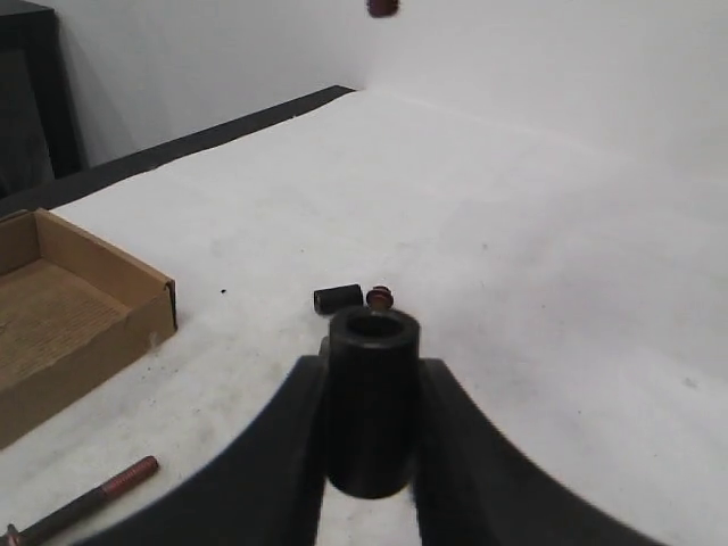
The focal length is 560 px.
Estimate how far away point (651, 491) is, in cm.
30.0
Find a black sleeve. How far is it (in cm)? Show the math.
Position in the image: (373, 438)
Edge pixels: (370, 306), (374, 498)
Apparent size = √((374 − 370)² + (498 − 306)²) = 192 px
Actual size ≈ 3.6 cm
Depth = focal length × actual size ÷ apparent size = 560 × 3.6 ÷ 192 = 10.5 cm
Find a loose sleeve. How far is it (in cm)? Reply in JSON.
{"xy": [338, 299], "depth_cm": 40.5}
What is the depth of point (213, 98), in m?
1.088
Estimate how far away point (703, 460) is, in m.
0.319
